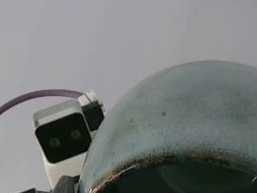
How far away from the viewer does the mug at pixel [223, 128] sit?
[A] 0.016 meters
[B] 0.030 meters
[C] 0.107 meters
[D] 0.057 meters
C
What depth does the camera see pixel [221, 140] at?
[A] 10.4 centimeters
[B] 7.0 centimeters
A
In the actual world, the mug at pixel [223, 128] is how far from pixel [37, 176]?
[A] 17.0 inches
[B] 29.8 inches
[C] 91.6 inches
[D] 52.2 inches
B
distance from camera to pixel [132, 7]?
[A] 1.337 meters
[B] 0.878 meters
B
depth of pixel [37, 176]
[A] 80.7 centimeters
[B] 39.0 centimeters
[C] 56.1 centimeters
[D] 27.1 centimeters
A
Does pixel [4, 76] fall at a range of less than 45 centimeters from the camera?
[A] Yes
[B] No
B
